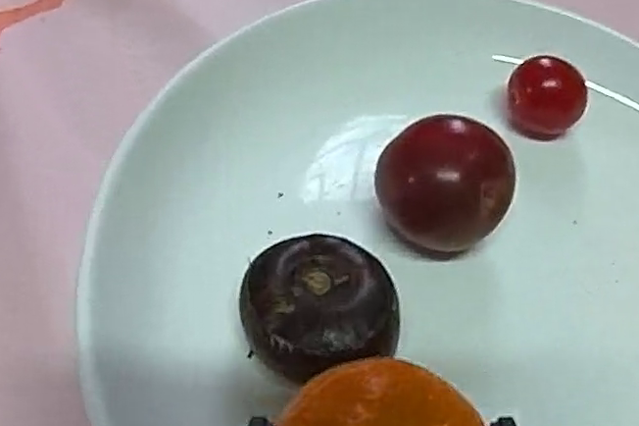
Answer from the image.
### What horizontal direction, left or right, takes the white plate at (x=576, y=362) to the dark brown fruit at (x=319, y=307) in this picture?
Left.

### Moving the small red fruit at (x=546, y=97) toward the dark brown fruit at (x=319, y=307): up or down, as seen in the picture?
Down.

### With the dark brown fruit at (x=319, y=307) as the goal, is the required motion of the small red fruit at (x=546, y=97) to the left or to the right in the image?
Left.

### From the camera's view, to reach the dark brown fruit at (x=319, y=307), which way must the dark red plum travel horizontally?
Left.

